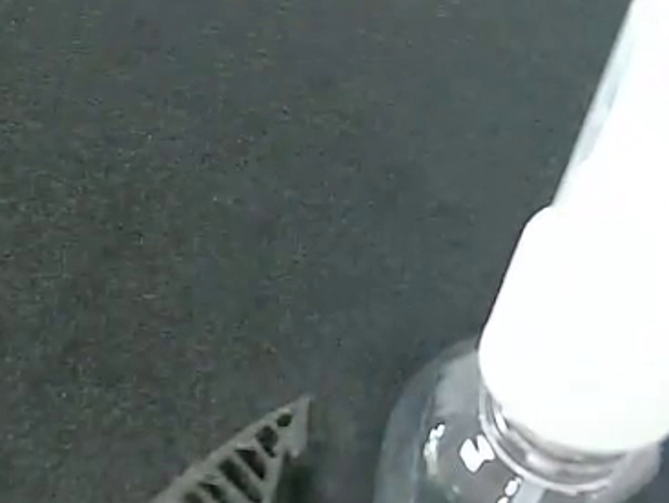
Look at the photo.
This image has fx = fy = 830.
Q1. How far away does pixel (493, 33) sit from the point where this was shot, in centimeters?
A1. Looks like 27.0 cm.

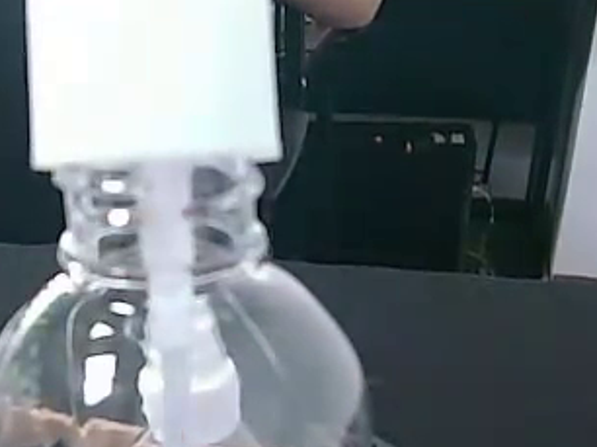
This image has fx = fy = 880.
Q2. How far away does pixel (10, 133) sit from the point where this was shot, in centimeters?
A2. Looks like 69.8 cm.

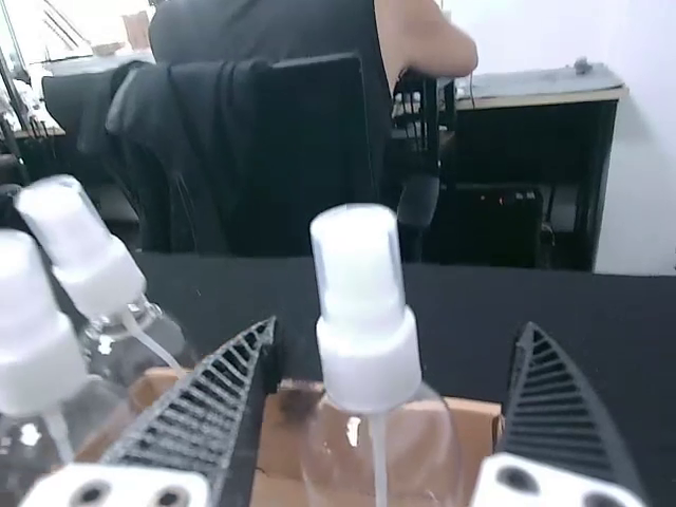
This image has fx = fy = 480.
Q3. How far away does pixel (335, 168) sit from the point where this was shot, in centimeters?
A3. Looks like 68.5 cm.

